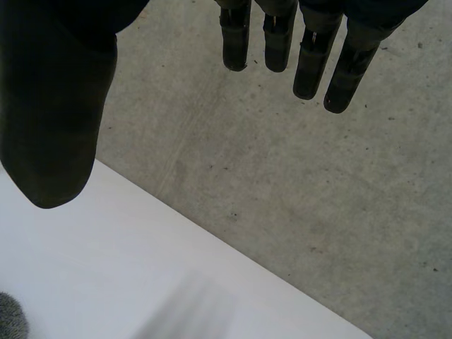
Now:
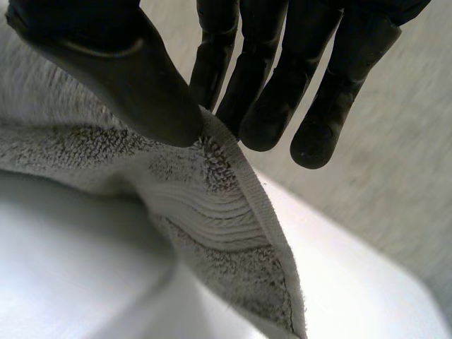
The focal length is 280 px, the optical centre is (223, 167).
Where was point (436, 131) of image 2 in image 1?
[380, 204]
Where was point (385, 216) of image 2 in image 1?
[343, 281]
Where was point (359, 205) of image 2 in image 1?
[319, 271]
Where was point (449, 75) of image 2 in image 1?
[387, 157]
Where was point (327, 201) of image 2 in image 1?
[290, 268]
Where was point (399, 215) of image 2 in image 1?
[355, 280]
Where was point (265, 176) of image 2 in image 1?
[231, 245]
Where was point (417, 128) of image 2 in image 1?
[365, 202]
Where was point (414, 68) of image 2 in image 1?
[359, 150]
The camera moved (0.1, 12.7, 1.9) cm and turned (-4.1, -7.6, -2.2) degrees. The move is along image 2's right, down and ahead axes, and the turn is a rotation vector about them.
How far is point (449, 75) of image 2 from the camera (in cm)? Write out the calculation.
Match in image 1: (387, 157)
Lens distortion: small
Without the rotation = (387, 157) rotated by (4.1, 7.6, 2.2) degrees = (443, 143)
Disparity in y = 143 - 75 = 68 px
Pixels from centre = 143 - 167 = -24 px
Depth = (focal length * move down - pixels from centre * move ahead) / disparity = (280 * 12.7 - (-24) * 1.9) / 68 = (3556 - (-45.6)) / 68 = 3601.6 / 68 = 53.0 cm
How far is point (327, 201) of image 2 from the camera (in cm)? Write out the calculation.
Match in image 1: (290, 268)
Lens distortion: small
Without the rotation = (290, 268) rotated by (4.1, 7.6, 2.2) degrees = (325, 253)
Disparity in y = 253 - 201 = 52 px
Pixels from centre = 253 - 167 = 86 px
Depth = (focal length * move down - pixels from centre * move ahead) / disparity = (280 * 12.7 - 86 * 1.9) / 52 = (3556 - 163.4) / 52 = 3392.6 / 52 = 65.2 cm
